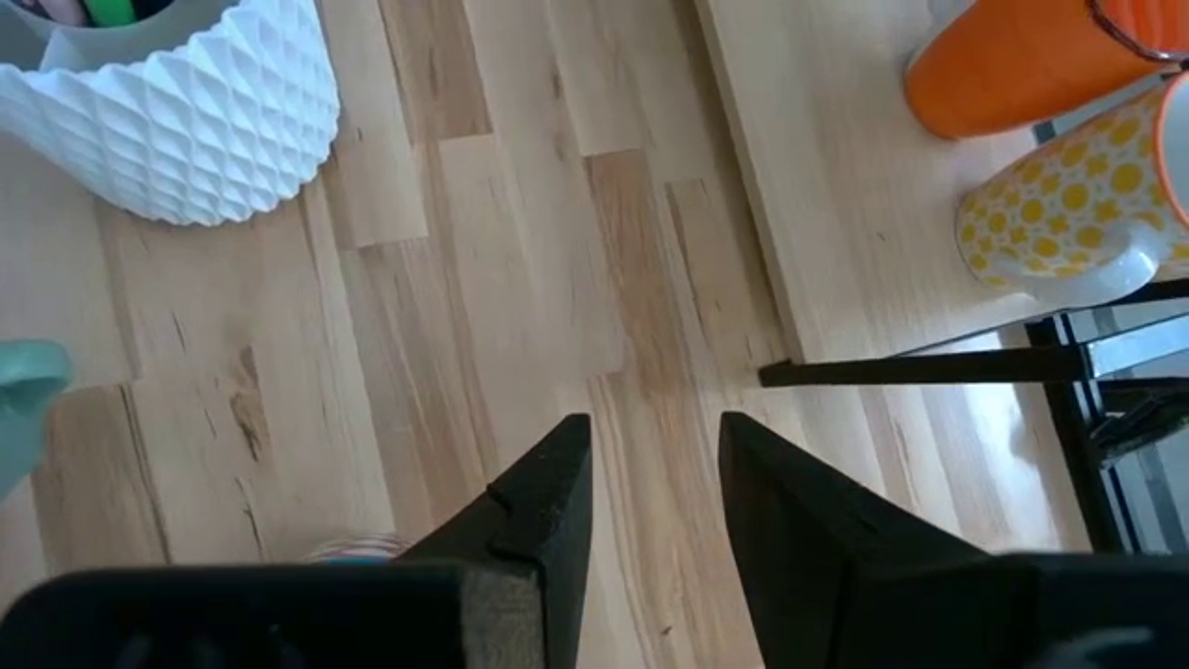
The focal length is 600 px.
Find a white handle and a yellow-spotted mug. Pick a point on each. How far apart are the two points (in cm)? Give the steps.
White handle: at (1111, 279), depth ≈ 27.4 cm
Yellow-spotted mug: at (1074, 222), depth ≈ 26.8 cm
Offset across the image ≈ 3.4 cm
Depth offset = 27.4 - 26.8 = 0.6 cm
Total distance = sqrt(offset across the image^2 + depth offset^2) = sqrt(3.4^2 + 0.6^2) = 3.5 cm
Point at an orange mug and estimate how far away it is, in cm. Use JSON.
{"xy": [1026, 58], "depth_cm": 26.5}
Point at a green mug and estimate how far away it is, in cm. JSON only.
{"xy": [34, 361], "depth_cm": 19.1}
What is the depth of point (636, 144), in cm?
34.2
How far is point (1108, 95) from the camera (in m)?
0.274
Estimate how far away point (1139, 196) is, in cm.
24.1
